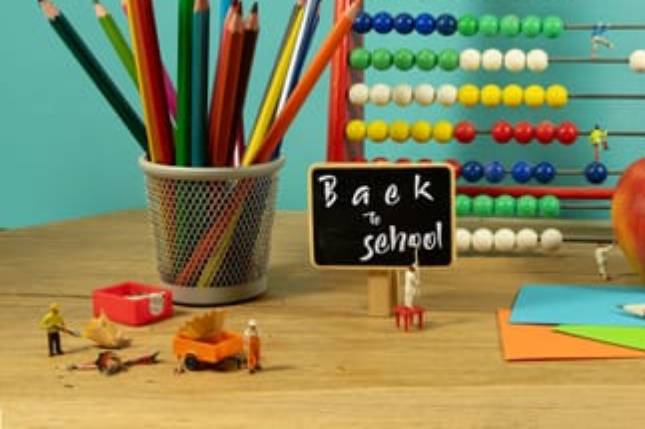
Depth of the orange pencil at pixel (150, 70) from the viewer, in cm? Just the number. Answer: 92.3
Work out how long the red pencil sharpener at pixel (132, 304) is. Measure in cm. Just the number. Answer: 4.3
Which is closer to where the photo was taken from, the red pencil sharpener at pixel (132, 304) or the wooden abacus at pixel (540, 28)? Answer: red pencil sharpener
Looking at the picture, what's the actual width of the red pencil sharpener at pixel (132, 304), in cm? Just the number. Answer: 2.3
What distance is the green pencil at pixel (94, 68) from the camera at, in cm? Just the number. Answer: 92.7
